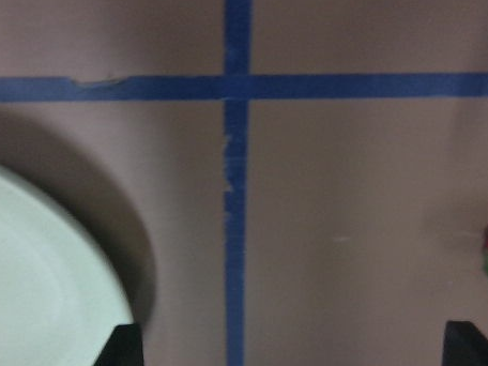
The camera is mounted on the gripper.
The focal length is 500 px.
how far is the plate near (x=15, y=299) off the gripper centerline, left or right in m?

left: 0.128

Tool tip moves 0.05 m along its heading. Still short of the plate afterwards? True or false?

true

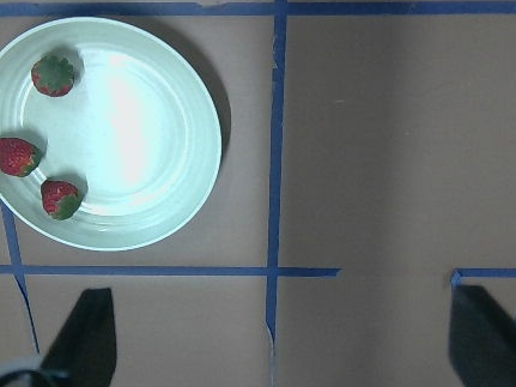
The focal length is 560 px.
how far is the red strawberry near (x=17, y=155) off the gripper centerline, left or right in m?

left: 0.196

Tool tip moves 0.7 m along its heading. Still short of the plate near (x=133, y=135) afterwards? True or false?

false

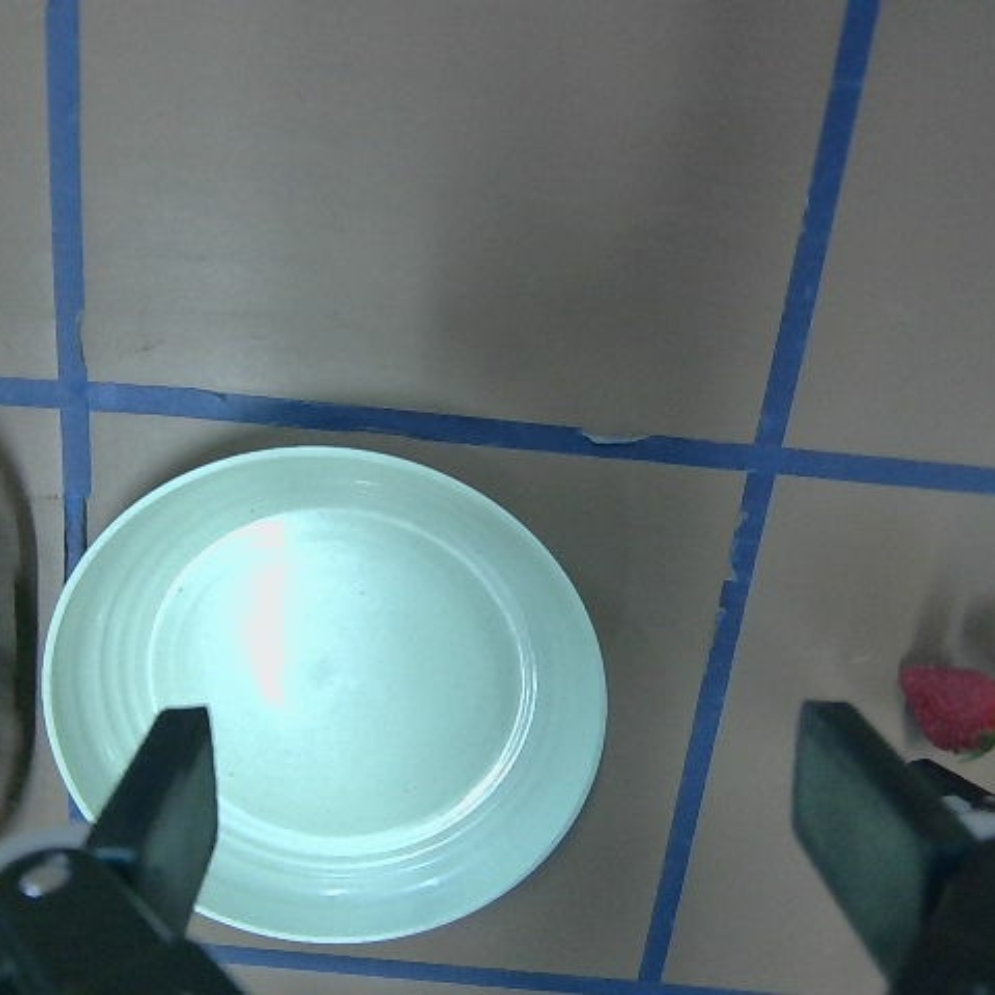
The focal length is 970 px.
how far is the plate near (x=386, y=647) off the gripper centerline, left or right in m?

left: 0.032

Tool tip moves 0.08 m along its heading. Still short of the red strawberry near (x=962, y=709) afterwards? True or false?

true

